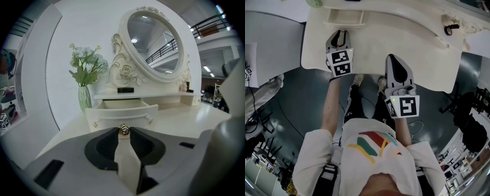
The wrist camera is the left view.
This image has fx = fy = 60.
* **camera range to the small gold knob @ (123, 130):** 10.5 cm.
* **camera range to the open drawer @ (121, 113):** 11.4 cm.
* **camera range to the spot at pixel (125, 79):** 29.5 cm.
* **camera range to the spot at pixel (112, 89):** 30.6 cm.
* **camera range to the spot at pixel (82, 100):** 21.6 cm.
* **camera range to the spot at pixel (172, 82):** 31.4 cm.
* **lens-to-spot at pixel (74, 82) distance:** 30.2 cm.
